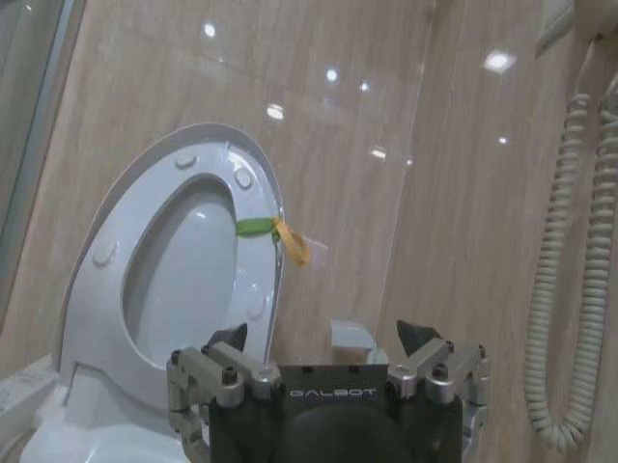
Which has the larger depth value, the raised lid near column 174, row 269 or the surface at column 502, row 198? The raised lid near column 174, row 269.
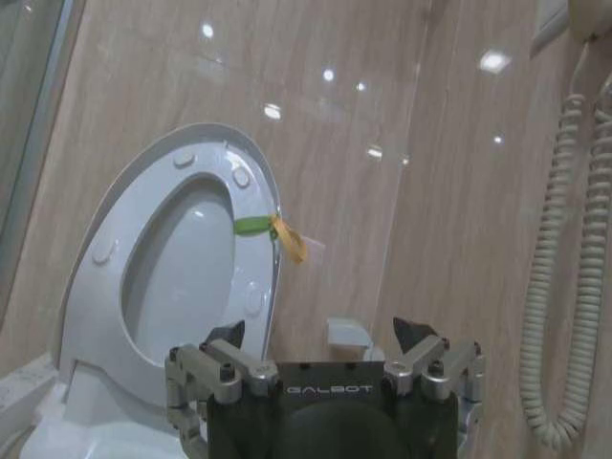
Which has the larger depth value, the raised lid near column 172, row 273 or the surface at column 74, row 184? The surface at column 74, row 184.
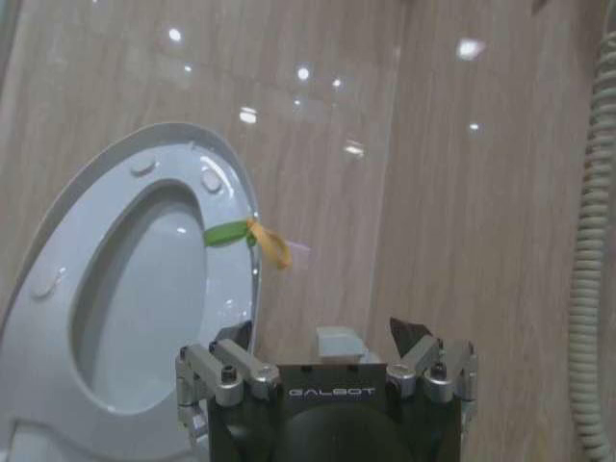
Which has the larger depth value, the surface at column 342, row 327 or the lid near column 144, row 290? The surface at column 342, row 327.
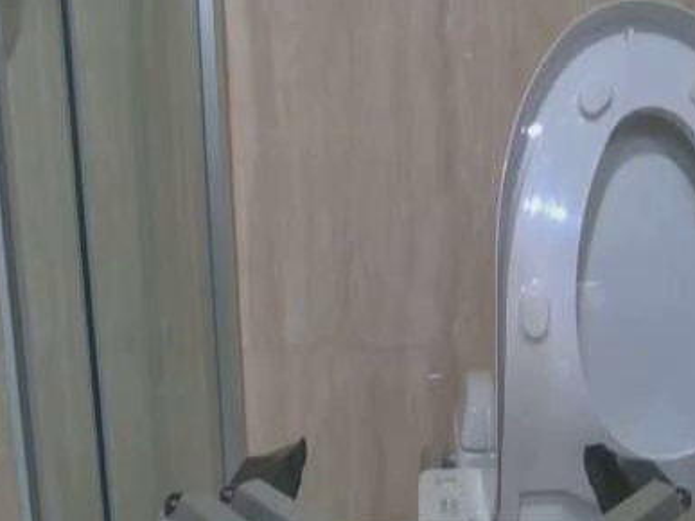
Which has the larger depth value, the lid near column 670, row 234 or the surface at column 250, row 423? The surface at column 250, row 423.
